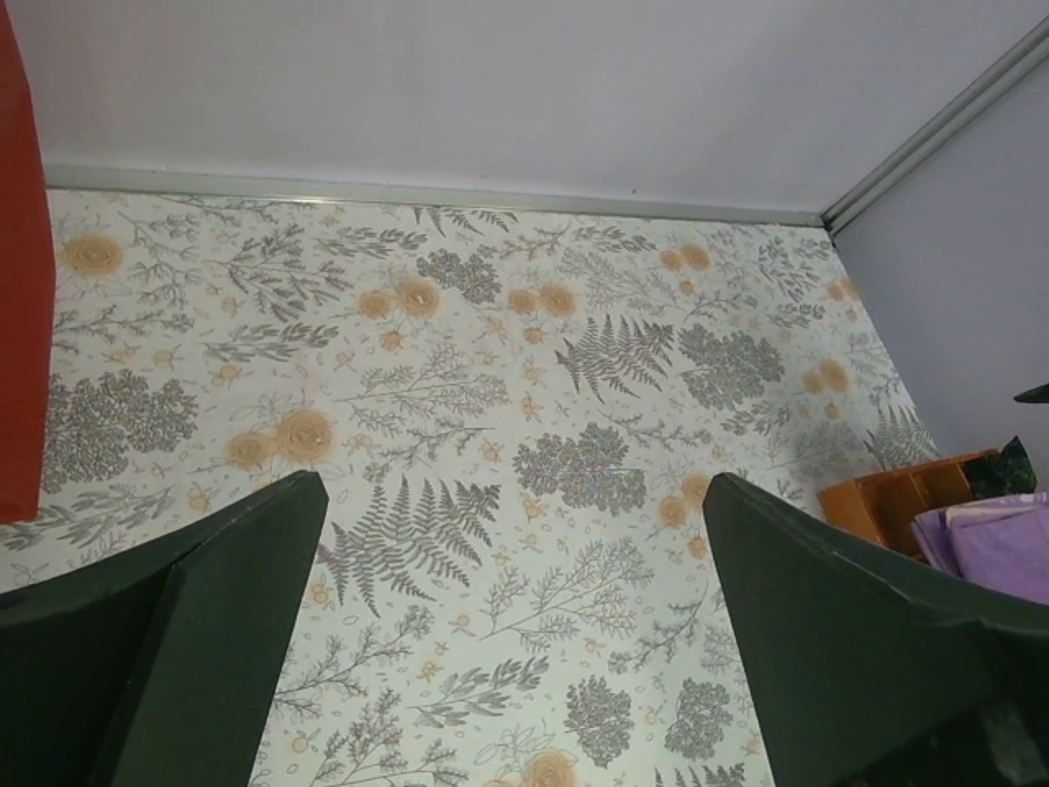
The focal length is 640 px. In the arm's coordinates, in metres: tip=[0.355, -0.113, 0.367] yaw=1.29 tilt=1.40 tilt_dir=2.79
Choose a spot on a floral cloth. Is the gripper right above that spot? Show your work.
Floral cloth: at (515, 394)
Going straight down, the gripper lands at: (328, 661)
Error right in the picture ≈ 0.133 m
Error up in the picture ≈ 0.235 m
Picture right, in the arm's axes = (cos(yaw), sin(yaw)) = (cos(1.29), sin(1.29)) = (0.277, 0.961)
Picture up, in the arm's axes = (-sin(yaw), cos(yaw)) = (-0.961, 0.277)
Move = error right · picture right + error up · picture up = 0.133 · (0.277, 0.961) + 0.235 · (-0.961, 0.277) = (-0.189, 0.193) m
Target = tip + move = (0.355, -0.113) + (-0.189, 0.193) = (0.166, 0.080) m
Distance to move = √((-0.189)² + 0.193²) = 0.270 m
Lined up (within 0.02 m)? 0.270 ≥ 0.02, so no
